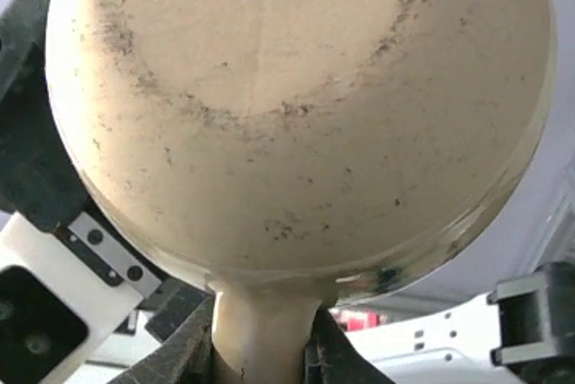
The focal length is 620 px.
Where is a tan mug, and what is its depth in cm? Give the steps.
Location: (300, 51)
Opposite edges: (81, 173), (522, 173)
Size in the image = 522 - 81 = 441 px
Actual size ≈ 7.9 cm
Distance from the camera = focal length * actual size / size in the image = 620 * 7.9 / 441 = 11.1 cm
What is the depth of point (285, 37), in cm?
10.6
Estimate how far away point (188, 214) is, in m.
0.107
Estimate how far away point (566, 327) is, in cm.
41.4
